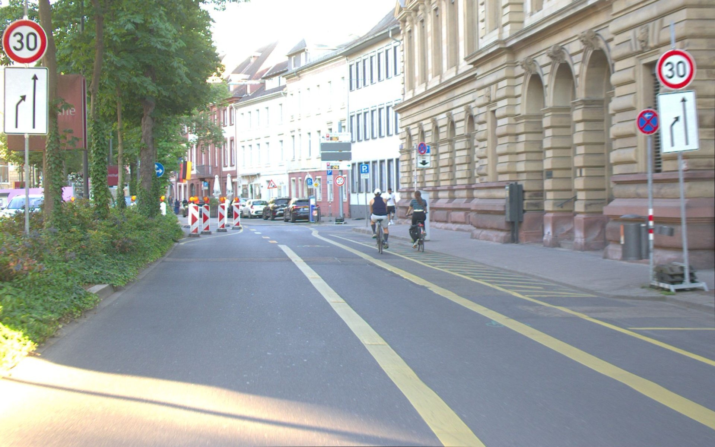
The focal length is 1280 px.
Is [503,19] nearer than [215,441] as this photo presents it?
No

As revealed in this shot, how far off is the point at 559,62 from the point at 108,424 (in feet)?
85.9

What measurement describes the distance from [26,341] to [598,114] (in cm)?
2106

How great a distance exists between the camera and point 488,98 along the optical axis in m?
45.3

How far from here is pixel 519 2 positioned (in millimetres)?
36699

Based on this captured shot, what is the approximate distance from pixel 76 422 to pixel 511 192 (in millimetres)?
29880

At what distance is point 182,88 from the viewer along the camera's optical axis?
36214mm

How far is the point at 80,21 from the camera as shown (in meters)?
29.8

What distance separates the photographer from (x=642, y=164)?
85.5ft

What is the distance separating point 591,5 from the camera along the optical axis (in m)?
28.9

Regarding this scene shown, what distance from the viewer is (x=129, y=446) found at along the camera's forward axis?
771cm

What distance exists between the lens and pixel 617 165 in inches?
1184

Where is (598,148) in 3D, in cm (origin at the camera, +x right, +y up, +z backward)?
(574, 165, -3010)

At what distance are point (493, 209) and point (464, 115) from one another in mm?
10125

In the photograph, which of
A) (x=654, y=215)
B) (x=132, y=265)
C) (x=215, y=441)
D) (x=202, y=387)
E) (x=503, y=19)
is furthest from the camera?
(x=503, y=19)

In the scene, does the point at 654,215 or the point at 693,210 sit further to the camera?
the point at 654,215

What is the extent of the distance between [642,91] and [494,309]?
10612mm

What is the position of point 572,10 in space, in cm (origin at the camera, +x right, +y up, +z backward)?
(519, 493, -3044)

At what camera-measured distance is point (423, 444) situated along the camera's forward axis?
7.84 m

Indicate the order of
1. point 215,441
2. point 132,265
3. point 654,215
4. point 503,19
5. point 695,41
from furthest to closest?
point 503,19
point 654,215
point 695,41
point 132,265
point 215,441

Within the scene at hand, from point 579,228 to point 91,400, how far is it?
81.4ft

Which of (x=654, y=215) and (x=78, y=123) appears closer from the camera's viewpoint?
(x=78, y=123)

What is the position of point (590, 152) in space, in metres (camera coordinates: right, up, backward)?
(5.64, 1.57, -30.52)
